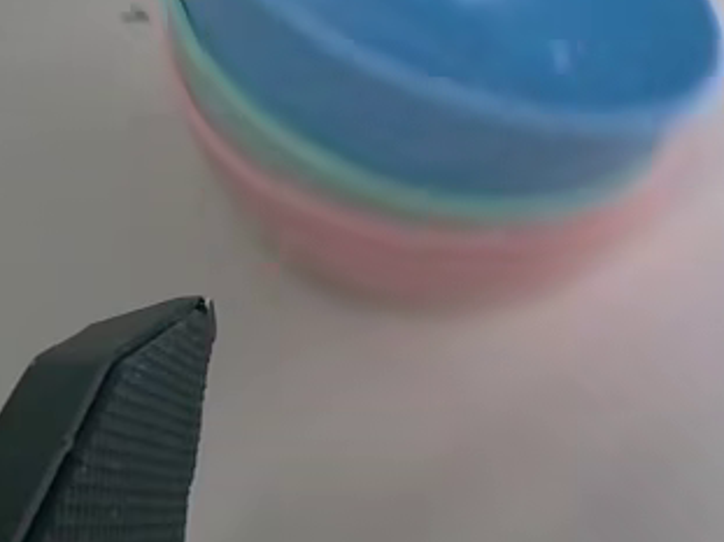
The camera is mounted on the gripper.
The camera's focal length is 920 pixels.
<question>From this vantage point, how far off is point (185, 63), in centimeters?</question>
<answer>20.4 centimeters</answer>
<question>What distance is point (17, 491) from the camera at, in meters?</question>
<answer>0.065 meters</answer>
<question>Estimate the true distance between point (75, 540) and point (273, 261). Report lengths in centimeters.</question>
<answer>17.4 centimeters</answer>
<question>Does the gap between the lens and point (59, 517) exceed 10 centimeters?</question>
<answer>no</answer>
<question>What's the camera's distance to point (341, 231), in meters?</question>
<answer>0.217 meters</answer>
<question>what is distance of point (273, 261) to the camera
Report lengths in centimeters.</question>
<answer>24.0 centimeters</answer>
